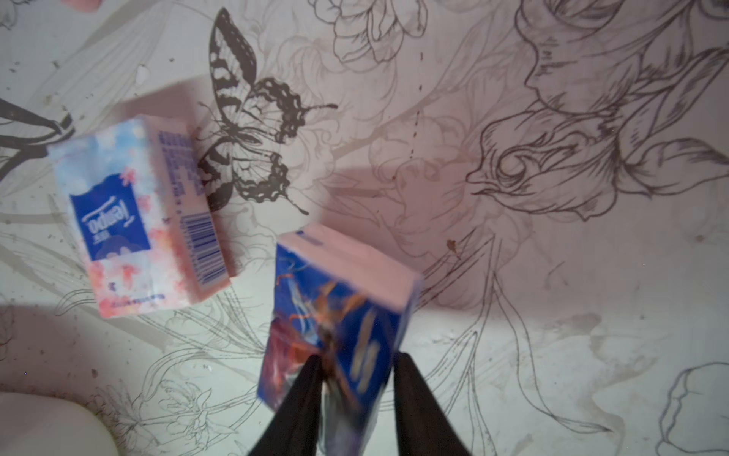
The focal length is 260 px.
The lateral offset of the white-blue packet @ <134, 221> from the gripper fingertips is 9 centimeters to the left.
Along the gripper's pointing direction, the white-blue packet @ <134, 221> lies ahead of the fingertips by 3 centimeters.
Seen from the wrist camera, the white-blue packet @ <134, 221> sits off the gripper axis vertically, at 4 centimeters up.
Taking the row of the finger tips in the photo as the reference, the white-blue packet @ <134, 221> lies above it.
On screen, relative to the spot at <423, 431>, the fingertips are higher.
